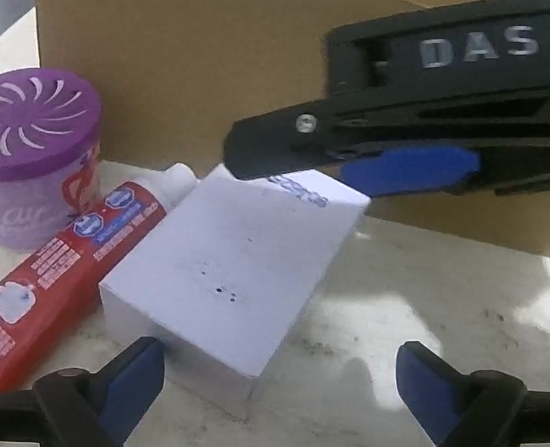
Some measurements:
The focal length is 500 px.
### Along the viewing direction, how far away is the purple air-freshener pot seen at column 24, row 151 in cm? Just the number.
17

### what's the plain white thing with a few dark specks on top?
a white box

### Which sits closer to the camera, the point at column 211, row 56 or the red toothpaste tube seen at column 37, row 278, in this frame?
red toothpaste tube seen at column 37, row 278

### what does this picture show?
a close-up of a few small items on a pale, worn surface, including a white box, a red tube and a purple-lidded container, with parts of a gripper in view.

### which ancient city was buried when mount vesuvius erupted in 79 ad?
pompeii was buried by the eruption, along with nearby herculaneum.

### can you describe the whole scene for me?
a plain white box sits on a scuffed pale surface, next to a red tube and a round container with a vented purple lid. brown cardboard stands behind them. dark gripper tips poke in at the bottom, and a black device with a blue part hangs over the top right.

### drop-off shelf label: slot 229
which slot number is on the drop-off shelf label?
slot 229

